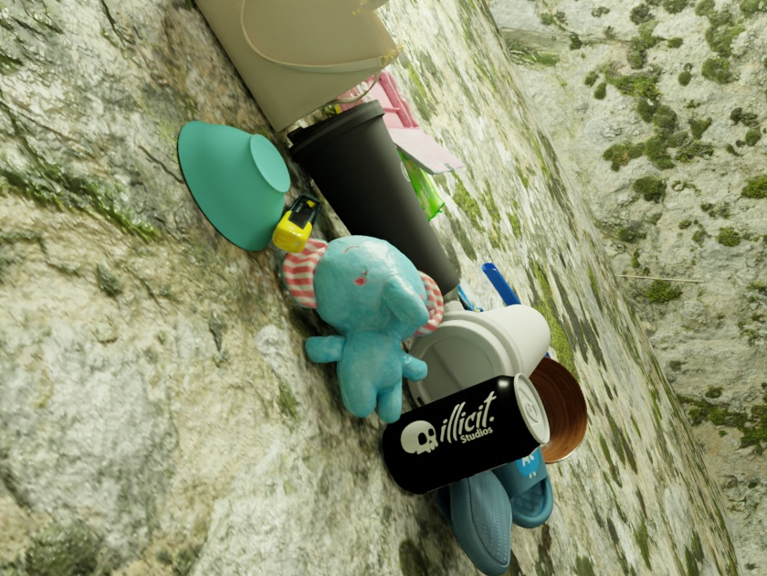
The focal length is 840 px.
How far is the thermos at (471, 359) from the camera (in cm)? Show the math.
Opposite edges: (411, 354), (545, 319)
Real size parallel to the image plane ≈ 16.1 cm
Apparent size = √((545 − 411)² + (354 − 319)²) = 138 px
Distance = focal length × real size ÷ apparent size = 840 × 16.1 ÷ 138 = 98.0 cm
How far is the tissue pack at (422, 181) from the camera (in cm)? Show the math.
Opposite edges: (399, 150), (431, 220)
Real size parallel to the image plane ≈ 10.7 cm
Apparent size = √((431 − 399)² + (220 − 150)²) = 77 px
Distance = focal length × real size ÷ apparent size = 840 × 10.7 ÷ 77 = 116.7 cm
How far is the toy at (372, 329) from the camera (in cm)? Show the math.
Opposite edges: (362, 235), (362, 418)
Real size parallel to the image plane ≈ 16.8 cm
Apparent size = 418 − 235 = 183 px
Distance = focal length × real size ÷ apparent size = 840 × 16.8 ÷ 183 = 77.1 cm
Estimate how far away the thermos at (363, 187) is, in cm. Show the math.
Opposite edges: (363, 102), (454, 298)
Real size parallel to the image plane ≈ 22.7 cm
Apparent size = √((454 − 363)² + (298 − 102)²) = 216 px
Distance = focal length × real size ÷ apparent size = 840 × 22.7 ÷ 216 = 88.3 cm
